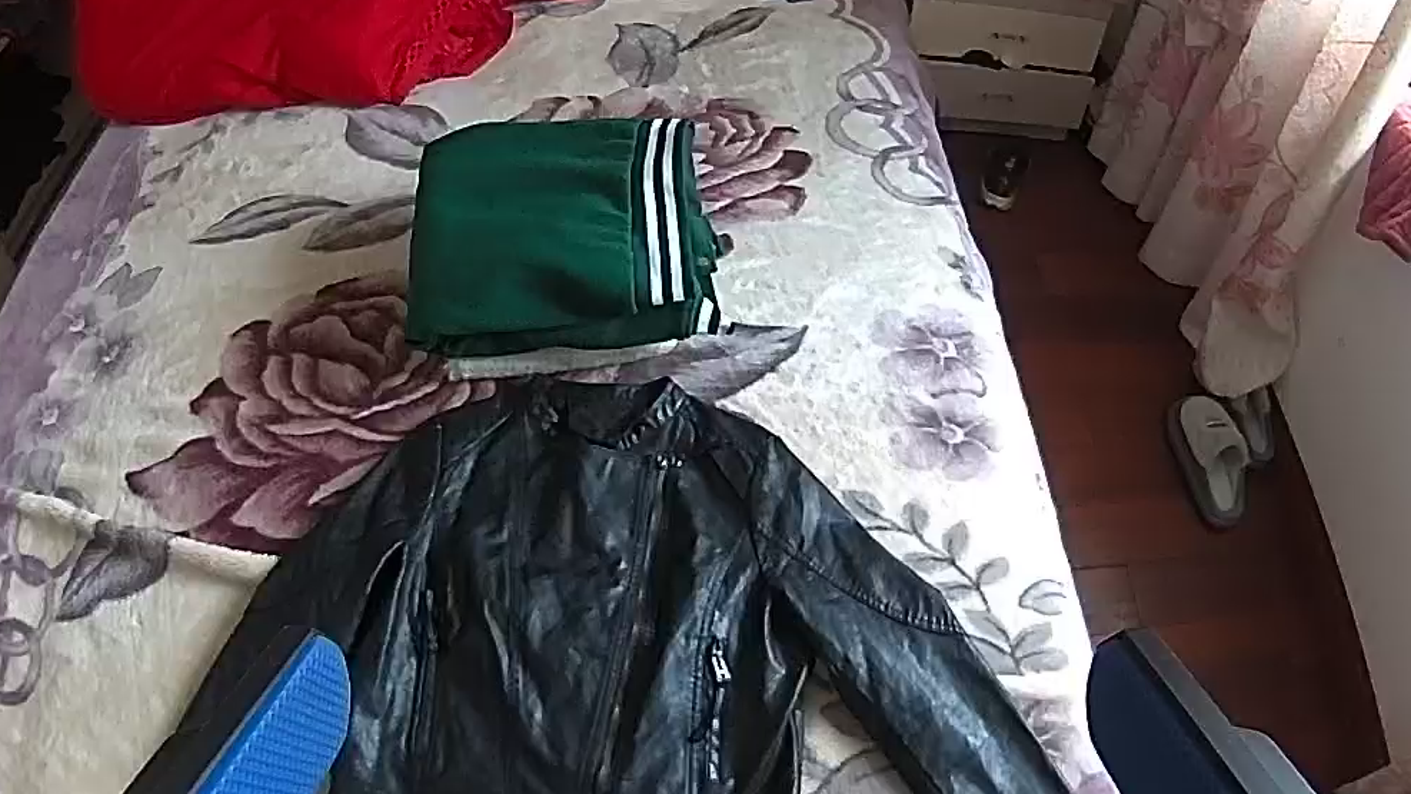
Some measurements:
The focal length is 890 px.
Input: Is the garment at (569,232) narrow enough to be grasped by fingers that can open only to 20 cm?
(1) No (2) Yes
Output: 1
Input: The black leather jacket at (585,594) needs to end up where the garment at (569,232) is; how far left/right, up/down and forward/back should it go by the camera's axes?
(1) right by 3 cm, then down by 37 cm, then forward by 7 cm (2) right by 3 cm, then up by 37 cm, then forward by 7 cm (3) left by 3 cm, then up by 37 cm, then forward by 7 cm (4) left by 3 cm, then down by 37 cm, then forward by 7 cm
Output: 3
